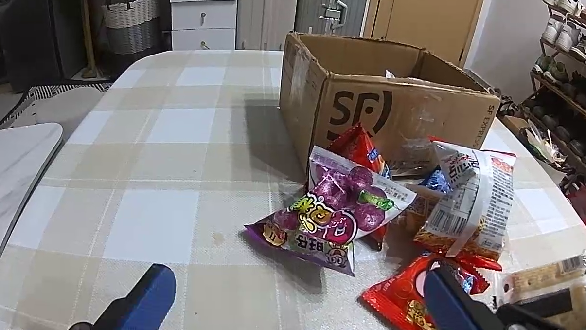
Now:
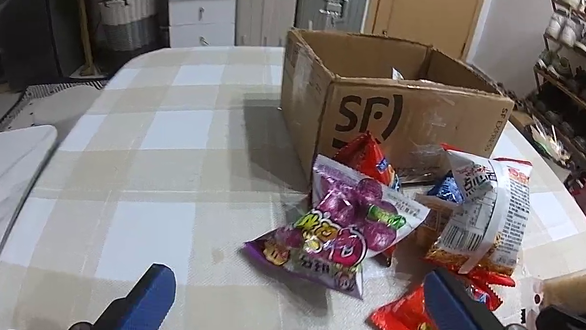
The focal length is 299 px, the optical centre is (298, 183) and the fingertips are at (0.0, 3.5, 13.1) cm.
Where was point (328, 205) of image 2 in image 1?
[322, 189]
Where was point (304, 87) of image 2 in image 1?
[302, 86]
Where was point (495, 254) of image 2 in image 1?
[480, 237]
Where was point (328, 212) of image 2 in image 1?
[322, 196]
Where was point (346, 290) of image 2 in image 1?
[338, 267]
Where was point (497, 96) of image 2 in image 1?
[483, 94]
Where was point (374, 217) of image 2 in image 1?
[364, 200]
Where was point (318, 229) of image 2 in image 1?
[313, 212]
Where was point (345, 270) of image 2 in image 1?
[337, 248]
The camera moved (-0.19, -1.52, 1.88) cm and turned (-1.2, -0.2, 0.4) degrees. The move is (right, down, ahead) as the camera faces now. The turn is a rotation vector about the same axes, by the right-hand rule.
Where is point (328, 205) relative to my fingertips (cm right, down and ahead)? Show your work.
Same point in image 1: (322, 189)
Lens distortion: small
With the camera's turn undone = (322, 189) rotated by (1.2, 0.2, -0.4) degrees = (323, 183)
Parallax in y = 183 - 205 = -22 px
Pixels from centre = 183 - 183 = 0 px
Depth = (focal length * move down - pixels from centre * move ahead) / parallax = (299 * (-1.52) - 0 * 1.88) / (-22) = (-454.48 - 0) / (-22) = -454.48 / (-22) = 20.7 cm
Right of the camera = (x - centre x) * depth / focal length = (328 - 298) * 20.7 / 299 = 2.1 cm
Down from the camera = (y - centre y) * depth / focal length = (205 - 183) * 20.7 / 299 = 1.5 cm
From the fingertips = (right, down, depth) - fingertips = (2.1, 1.5, 20.7) - (0.0, 3.5, 13.1) = (2.1, -2.0, 7.6) cm
Between the fingers? no
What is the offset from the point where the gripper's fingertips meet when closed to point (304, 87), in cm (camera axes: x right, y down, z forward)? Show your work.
Same point in image 1: (302, 86)
Lens distortion: small
With the camera's turn undone = (302, 86) rotated by (1.2, 0.2, -0.4) degrees = (302, 79)
Parallax in y = 79 - 87 = -8 px, too small to triangulate
Depth: about 27.8 cm
Right of the camera: about 0.5 cm
Down from the camera: about -9.2 cm
From the fingertips = (right, down, depth) - fingertips = (0.5, -9.2, 27.8) - (0.0, 3.5, 13.1) = (0.5, -12.7, 14.7) cm
Between the fingers? no
